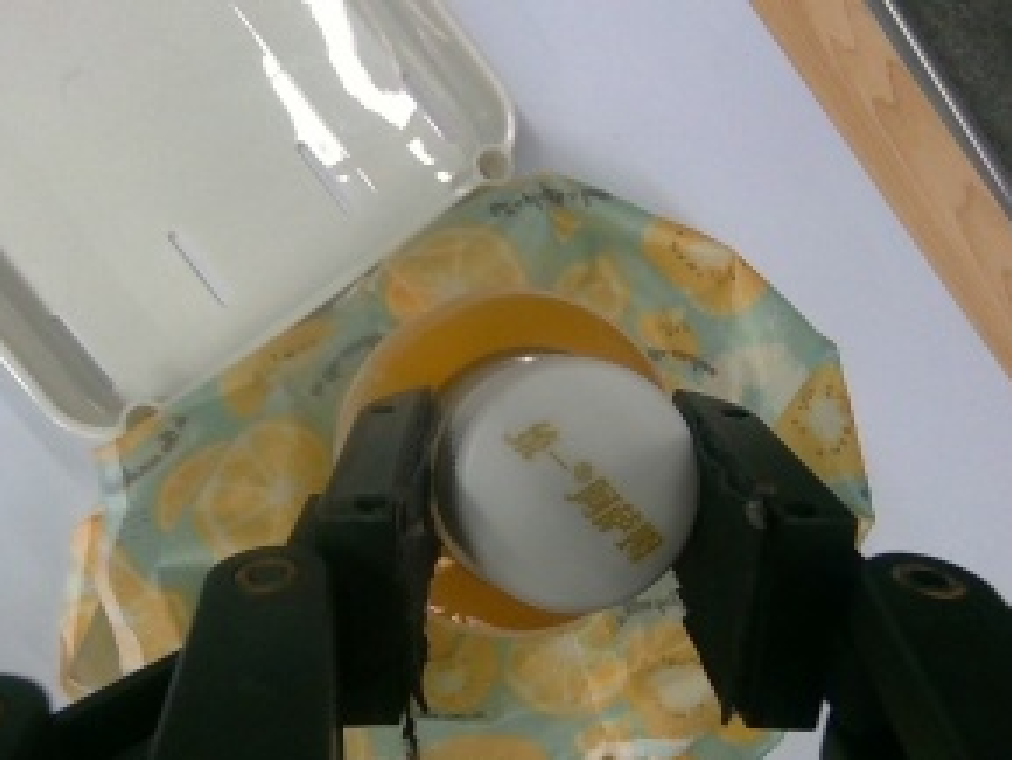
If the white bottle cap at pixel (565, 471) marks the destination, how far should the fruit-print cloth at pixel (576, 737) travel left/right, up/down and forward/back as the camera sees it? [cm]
2.3 to the left, 10.1 up and 16.5 back
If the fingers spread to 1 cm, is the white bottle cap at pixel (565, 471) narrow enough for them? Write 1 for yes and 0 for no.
0
